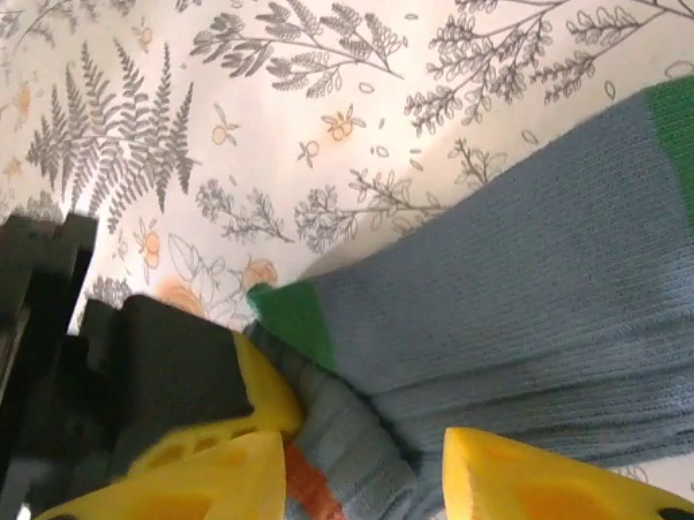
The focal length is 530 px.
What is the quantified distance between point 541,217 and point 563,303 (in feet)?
0.078

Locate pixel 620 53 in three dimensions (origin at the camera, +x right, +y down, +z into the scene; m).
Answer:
(0.073, -0.055, 0.137)

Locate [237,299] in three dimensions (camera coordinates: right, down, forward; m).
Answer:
(-0.046, 0.017, 0.225)

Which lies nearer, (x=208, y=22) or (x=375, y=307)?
(x=375, y=307)

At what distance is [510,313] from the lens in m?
0.146

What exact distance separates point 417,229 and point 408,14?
7.2 centimetres

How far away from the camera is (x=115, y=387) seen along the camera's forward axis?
5.46 inches

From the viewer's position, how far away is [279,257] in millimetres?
210

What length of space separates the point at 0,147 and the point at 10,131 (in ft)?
0.055

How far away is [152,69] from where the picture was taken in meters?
0.252

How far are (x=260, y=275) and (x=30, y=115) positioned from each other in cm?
21.4

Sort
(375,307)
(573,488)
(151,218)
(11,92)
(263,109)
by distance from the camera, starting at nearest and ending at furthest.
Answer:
(573,488) → (375,307) → (263,109) → (151,218) → (11,92)

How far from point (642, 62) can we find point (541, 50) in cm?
2.7

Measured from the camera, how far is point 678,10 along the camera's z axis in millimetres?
129

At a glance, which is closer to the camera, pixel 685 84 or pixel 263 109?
pixel 685 84

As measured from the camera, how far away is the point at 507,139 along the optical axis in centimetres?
15.6

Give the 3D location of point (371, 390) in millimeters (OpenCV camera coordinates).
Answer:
(8, 42, 170)

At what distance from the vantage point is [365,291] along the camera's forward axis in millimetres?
173

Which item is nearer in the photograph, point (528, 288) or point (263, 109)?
point (528, 288)

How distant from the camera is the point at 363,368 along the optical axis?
6.74 inches

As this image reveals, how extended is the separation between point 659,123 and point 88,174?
273mm

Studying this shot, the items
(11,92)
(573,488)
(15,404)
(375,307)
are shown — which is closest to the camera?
(573,488)

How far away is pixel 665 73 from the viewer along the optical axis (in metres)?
0.131
